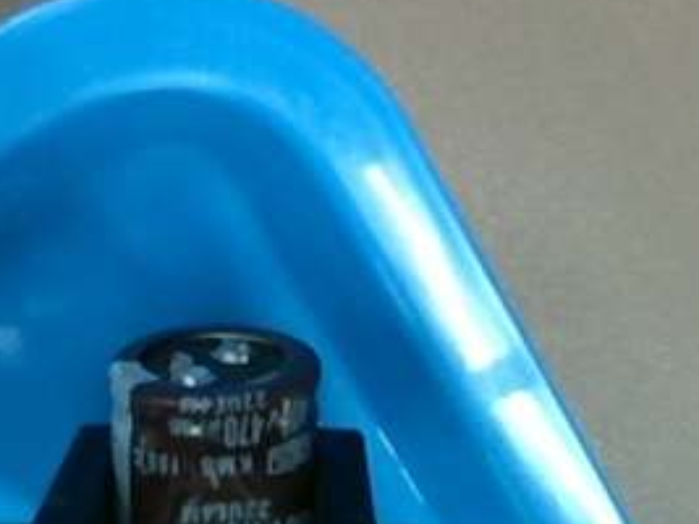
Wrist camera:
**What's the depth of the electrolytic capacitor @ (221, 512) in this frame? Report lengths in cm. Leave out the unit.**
13.1

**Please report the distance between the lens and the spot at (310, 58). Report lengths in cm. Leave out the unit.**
12.3

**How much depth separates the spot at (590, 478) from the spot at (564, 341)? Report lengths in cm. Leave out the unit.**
3.0

